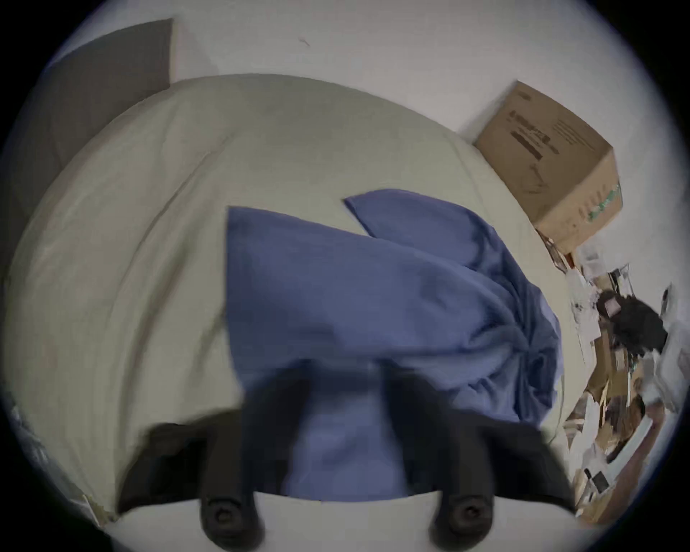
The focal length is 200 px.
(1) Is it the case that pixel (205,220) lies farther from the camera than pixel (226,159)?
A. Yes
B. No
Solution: B.
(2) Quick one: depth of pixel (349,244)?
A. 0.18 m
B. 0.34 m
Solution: A.
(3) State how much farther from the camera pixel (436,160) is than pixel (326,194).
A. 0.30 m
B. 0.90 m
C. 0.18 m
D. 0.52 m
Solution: C.
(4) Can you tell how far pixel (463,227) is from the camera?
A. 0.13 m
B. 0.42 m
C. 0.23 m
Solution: C.
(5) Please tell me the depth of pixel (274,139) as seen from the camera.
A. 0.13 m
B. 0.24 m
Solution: B.
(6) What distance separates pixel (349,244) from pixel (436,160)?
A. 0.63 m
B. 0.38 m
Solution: B.
